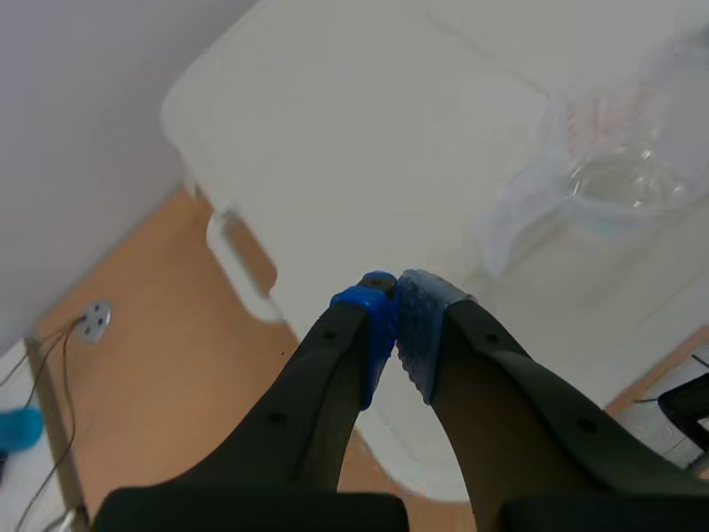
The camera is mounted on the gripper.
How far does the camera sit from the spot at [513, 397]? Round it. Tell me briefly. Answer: 7 cm, roughly.
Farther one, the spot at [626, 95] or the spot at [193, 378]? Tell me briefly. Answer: The spot at [193, 378] is farther.
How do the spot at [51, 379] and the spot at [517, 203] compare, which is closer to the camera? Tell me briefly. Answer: The spot at [517, 203], it seems.
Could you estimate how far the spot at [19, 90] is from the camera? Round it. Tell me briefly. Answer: I'd estimate 55 cm.
